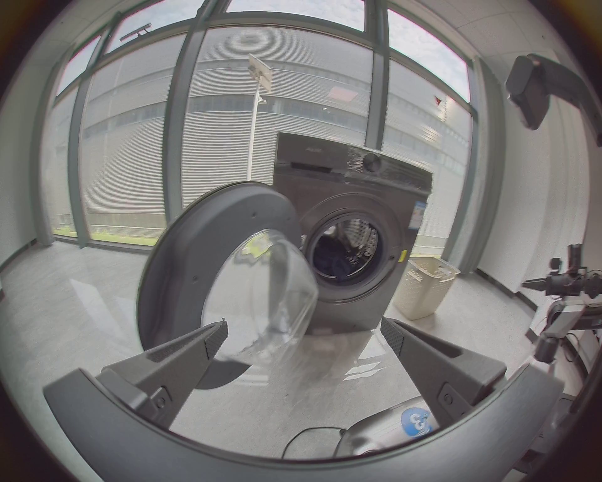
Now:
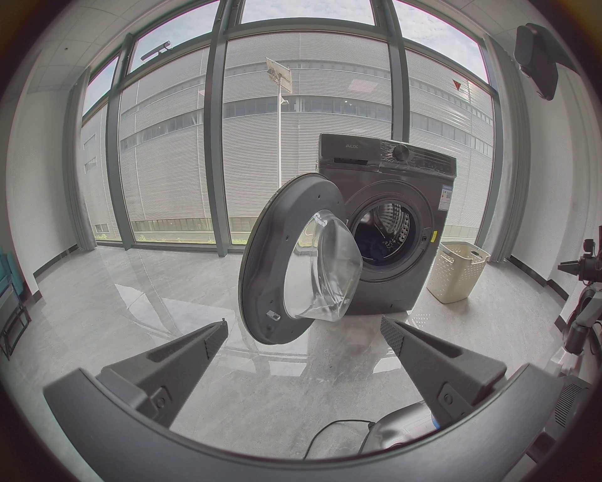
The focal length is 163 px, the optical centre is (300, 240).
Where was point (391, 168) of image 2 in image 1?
[359, 179]
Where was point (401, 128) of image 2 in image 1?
[375, 140]
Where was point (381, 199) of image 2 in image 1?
[347, 214]
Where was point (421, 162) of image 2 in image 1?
[394, 174]
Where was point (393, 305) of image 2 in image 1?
[356, 324]
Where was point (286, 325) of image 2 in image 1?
[217, 363]
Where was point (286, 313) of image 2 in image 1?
[214, 352]
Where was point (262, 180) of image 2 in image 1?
[230, 179]
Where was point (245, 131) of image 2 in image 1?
[213, 126]
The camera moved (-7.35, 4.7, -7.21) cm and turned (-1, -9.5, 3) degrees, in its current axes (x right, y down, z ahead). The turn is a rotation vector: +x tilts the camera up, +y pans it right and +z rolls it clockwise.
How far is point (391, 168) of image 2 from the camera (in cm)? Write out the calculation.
In image 1: (359, 179)
Lens distortion: too large to triangulate
Estimated depth ≈ 50.3 cm
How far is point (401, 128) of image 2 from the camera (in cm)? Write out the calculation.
In image 1: (375, 140)
Lens distortion: too large to triangulate
Estimated depth ≈ 94.2 cm
